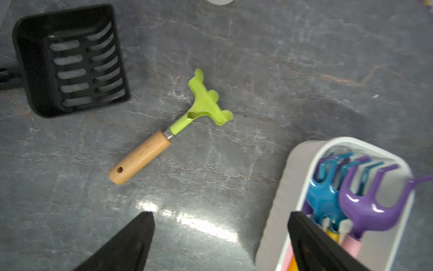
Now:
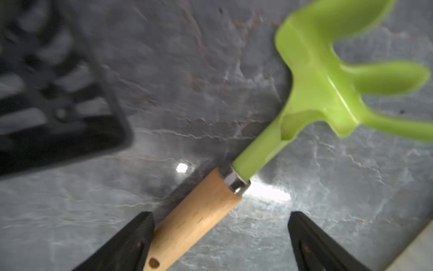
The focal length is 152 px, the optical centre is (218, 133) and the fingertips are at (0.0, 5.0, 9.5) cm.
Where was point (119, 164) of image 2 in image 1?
[115, 127]
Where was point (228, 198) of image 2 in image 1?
[164, 139]
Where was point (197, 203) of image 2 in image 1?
[149, 141]
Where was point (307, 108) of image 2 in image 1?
[202, 110]
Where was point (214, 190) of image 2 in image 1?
[157, 135]
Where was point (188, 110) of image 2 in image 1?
[152, 105]
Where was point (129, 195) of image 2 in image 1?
[116, 146]
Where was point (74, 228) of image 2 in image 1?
[77, 165]
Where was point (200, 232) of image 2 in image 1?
[150, 156]
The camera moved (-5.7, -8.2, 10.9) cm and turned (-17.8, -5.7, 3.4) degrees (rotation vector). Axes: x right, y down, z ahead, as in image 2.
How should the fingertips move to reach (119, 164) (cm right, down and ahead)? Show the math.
In image 1: (115, 127)
Lens distortion: small
Without the rotation = (115, 127) rotated by (17.8, 5.7, -3.4) degrees = (129, 85)
Parallax in y = 85 − 164 = -79 px
Pixels from centre = 85 − 133 = -48 px
Depth = (focal length × move down − pixels from centre × move ahead) / parallax = (152 × (-8.2) − (-48) × 10.9) / (-79) = (-1246.4 − (-523.2)) / (-79) = -723.2 / (-79) = 9.2 cm
Right of the camera = (x − centre x) × depth / focal length = (119 − 218) × 9.2 / 152 = -6.0 cm
Down from the camera = (y − centre y) × depth / focal length = (164 − 133) × 9.2 / 152 = 1.9 cm
From the fingertips = (right, down, depth) − fingertips = (-6.0, 1.9, 9.2) − (0.0, 5.0, 9.5) = (-6.0, -3.1, -0.3) cm
Between the fingers? no
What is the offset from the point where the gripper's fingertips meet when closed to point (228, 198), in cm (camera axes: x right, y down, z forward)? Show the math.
In image 1: (164, 139)
Lens distortion: small
Without the rotation = (164, 139) rotated by (17.8, 5.7, -3.4) degrees = (178, 94)
Parallax in y = 94 − 198 = -104 px
Pixels from centre = 94 − 133 = -39 px
Depth = (focal length × move down − pixels from centre × move ahead) / parallax = (152 × (-8.2) − (-39) × 10.9) / (-104) = (-1246.4 − (-425.1)) / (-104) = -821.3 / (-104) = 7.9 cm
Right of the camera ≈ 0.5 cm
Down from the camera ≈ 3.2 cm
From the fingertips = (right, down, depth) − fingertips = (0.5, 3.2, 7.9) − (0.0, 5.0, 9.5) = (0.5, -1.8, -1.6) cm
Between the fingers? no
